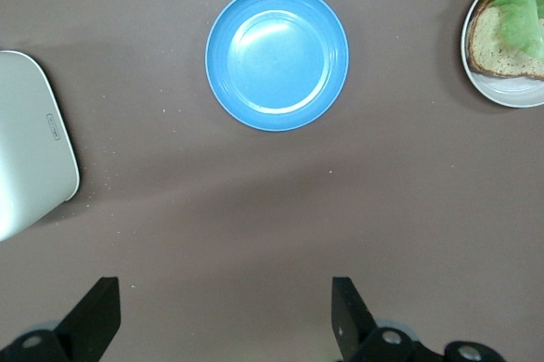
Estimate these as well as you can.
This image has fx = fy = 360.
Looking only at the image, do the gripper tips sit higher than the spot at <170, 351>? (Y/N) Y
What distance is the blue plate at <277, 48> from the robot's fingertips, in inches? 15.9 inches
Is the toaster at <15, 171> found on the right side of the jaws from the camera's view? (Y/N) N
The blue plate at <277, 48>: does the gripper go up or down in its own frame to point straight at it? up
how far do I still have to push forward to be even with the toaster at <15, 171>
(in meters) 0.242 meters
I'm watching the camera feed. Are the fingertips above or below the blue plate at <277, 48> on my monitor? below
